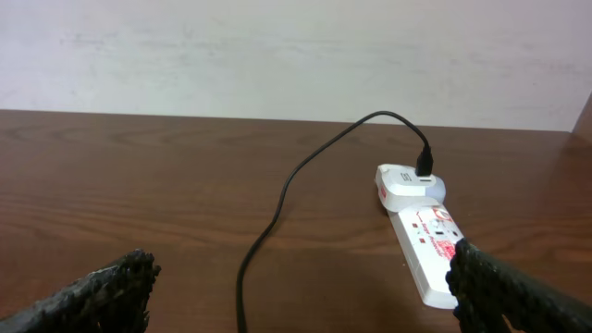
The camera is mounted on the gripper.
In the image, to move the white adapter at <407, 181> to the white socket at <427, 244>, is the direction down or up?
Down
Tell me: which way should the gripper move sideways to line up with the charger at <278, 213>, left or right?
Left
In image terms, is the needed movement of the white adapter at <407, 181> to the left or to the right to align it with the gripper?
Left
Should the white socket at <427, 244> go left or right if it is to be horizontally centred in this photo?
Left
